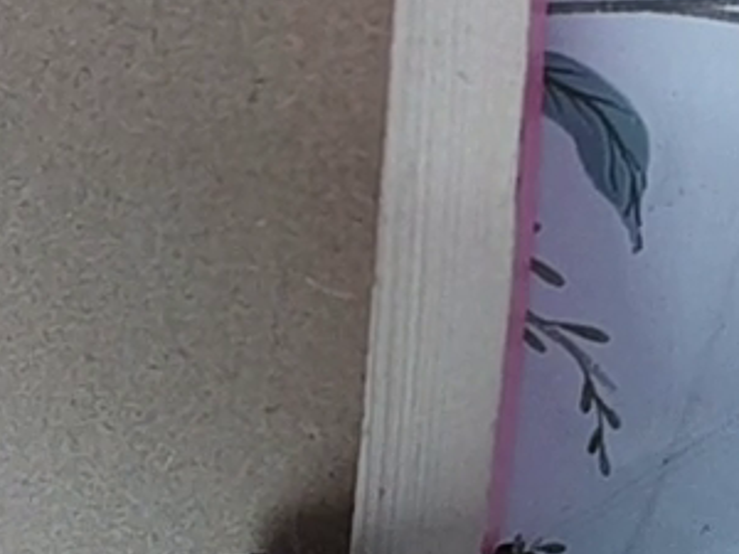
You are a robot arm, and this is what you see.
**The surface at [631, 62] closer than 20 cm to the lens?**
Yes

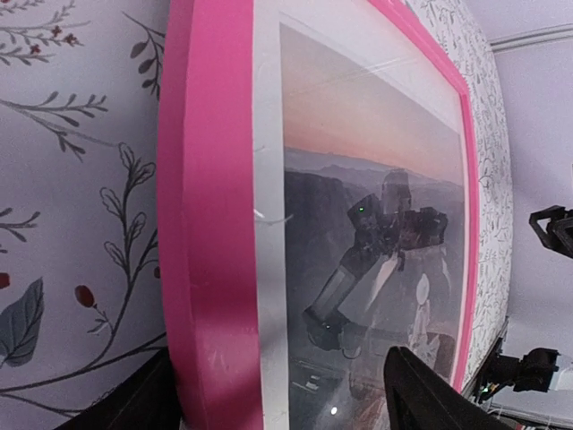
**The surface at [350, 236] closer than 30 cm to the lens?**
Yes

